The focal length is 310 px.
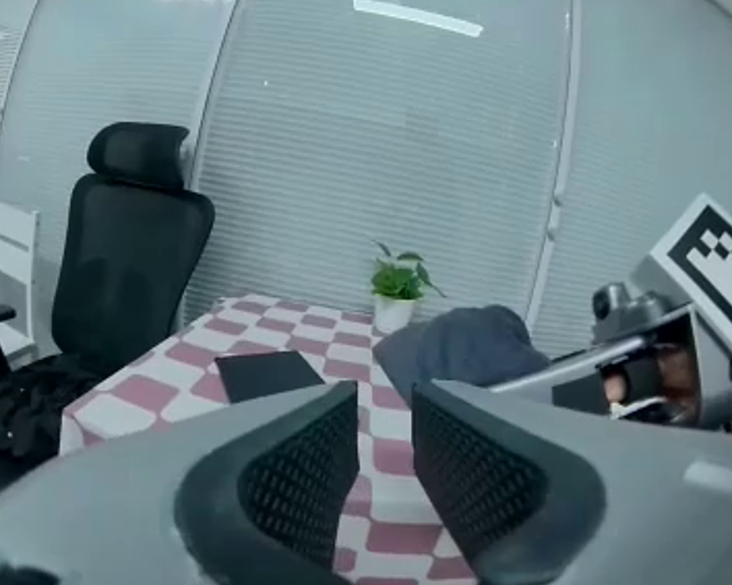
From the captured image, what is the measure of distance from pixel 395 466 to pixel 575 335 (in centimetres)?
84.2

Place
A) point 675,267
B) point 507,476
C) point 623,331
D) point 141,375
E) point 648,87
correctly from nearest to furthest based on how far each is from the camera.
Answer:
point 507,476, point 675,267, point 623,331, point 141,375, point 648,87

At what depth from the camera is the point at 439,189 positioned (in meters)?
0.820

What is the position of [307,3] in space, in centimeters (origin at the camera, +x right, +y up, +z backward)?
(-19.7, 85.4, -68.6)

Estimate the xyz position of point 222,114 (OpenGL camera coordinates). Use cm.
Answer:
(-43.9, 51.0, -78.9)

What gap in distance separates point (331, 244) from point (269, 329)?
310 millimetres

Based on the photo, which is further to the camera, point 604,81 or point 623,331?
point 604,81

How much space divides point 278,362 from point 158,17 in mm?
1140

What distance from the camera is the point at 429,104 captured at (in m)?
0.758

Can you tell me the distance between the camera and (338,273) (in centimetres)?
89.3

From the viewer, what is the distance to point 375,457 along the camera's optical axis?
0.380 m

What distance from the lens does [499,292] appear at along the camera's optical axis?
88.8 cm

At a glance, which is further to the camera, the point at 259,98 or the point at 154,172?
the point at 259,98

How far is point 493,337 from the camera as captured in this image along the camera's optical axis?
0.554 feet

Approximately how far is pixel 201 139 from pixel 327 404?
97.5 centimetres

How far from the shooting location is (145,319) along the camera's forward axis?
2.399 feet

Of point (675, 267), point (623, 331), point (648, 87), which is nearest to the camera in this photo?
point (675, 267)

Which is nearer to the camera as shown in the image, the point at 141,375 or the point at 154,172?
the point at 141,375

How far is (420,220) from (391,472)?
653 millimetres

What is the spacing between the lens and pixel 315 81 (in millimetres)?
755

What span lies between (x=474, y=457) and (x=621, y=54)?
129.9 centimetres

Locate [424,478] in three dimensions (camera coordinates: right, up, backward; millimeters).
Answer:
(21, -72, -113)

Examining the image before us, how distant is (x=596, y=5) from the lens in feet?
2.009
